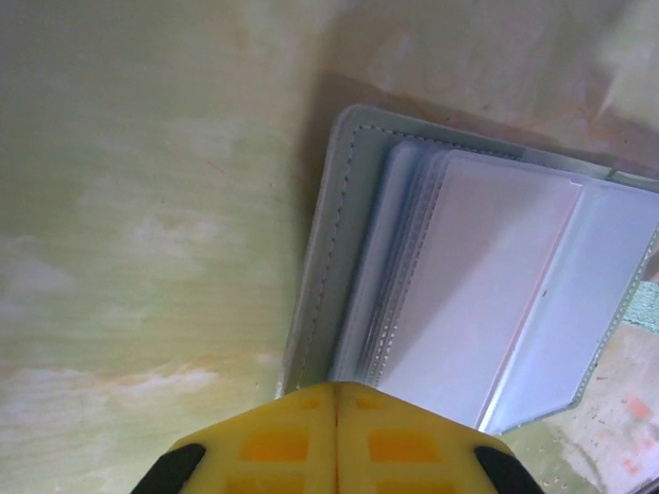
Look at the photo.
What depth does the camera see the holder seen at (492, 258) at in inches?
4.0 in
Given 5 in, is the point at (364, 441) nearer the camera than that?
yes
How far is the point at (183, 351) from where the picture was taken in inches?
3.2 in
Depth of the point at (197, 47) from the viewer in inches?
2.5 in
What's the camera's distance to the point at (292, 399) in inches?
3.2 in
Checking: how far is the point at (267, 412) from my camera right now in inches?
3.0 in
